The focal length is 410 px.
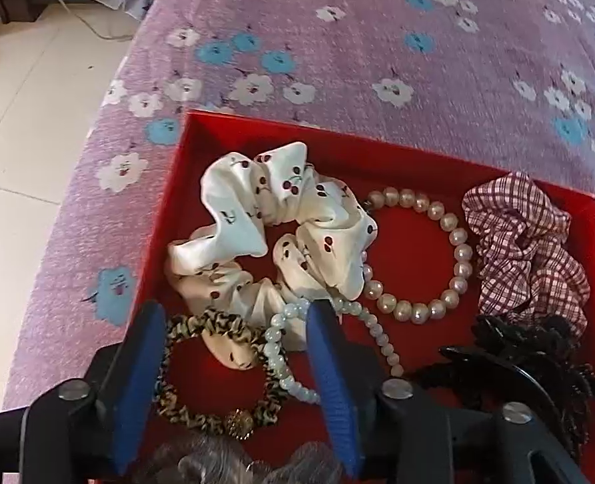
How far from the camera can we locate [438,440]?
2.70 inches

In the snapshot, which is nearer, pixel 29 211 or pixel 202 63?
pixel 202 63

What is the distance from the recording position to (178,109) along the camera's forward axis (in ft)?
0.684

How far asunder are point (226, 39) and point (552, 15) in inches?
13.26

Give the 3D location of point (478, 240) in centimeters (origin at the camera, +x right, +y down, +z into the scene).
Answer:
(9.5, 0.1, 20.1)

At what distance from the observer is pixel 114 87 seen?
21.8 centimetres

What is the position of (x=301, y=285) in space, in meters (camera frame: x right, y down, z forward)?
(0.002, 0.017, 0.162)

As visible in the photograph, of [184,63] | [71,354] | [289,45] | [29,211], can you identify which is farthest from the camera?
[29,211]

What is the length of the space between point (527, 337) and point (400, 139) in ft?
0.428

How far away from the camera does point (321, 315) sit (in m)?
0.112

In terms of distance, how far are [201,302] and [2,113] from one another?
1.347 meters

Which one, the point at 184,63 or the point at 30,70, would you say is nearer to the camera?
the point at 184,63

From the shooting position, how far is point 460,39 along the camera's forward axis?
271mm

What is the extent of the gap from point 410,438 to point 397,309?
11.9 cm

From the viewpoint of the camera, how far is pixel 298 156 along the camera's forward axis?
169 mm

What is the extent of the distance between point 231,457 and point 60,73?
138.7cm

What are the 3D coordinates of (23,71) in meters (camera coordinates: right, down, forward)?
(-0.941, -0.585, 1.102)

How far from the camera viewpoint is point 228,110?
0.720 ft

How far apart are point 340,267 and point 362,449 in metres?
0.097

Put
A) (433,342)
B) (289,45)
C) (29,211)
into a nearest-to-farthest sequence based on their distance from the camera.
(433,342)
(289,45)
(29,211)

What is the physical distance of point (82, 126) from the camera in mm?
1054

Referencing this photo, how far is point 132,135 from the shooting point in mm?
202

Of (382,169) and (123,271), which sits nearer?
(123,271)
